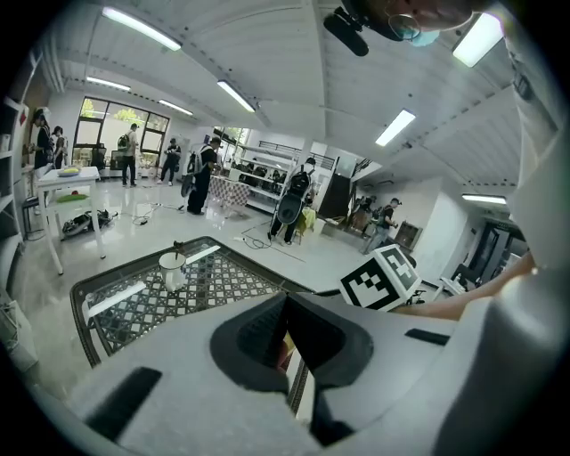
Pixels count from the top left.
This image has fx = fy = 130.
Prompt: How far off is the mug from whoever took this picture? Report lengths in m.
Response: 0.27 metres.

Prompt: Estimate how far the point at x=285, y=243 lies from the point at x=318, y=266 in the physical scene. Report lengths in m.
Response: 0.75 metres.

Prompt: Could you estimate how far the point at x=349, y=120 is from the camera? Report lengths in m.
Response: 2.32 metres.

